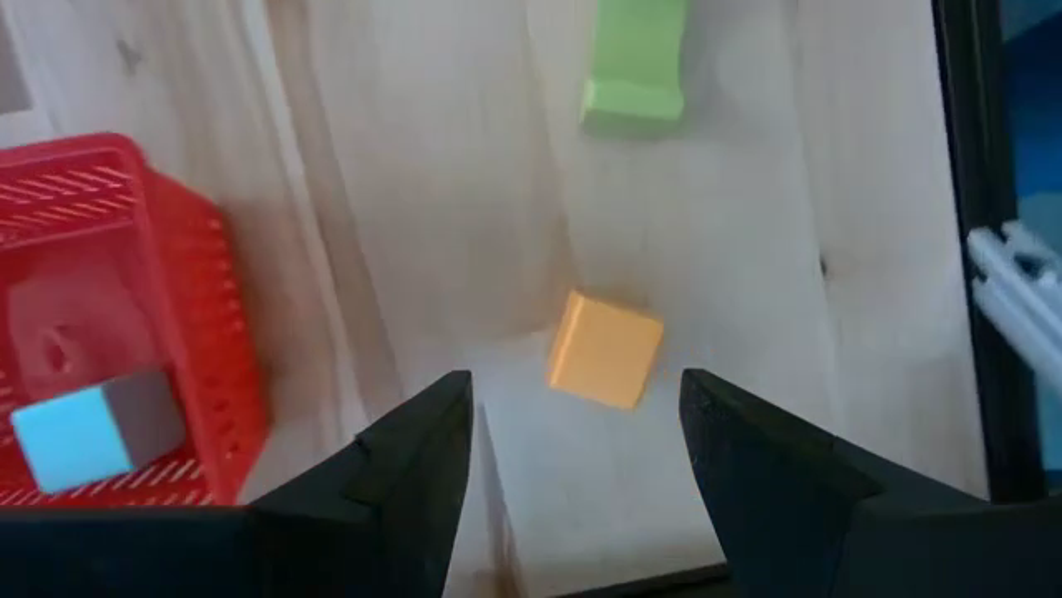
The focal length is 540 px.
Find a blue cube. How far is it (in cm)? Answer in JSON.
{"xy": [93, 432], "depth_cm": 17.1}
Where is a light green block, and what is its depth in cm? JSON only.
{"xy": [633, 92], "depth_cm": 17.0}
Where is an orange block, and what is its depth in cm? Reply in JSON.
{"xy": [606, 343], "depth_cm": 17.9}
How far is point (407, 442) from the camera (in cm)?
7.3
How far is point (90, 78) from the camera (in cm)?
18.8
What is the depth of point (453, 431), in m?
0.086
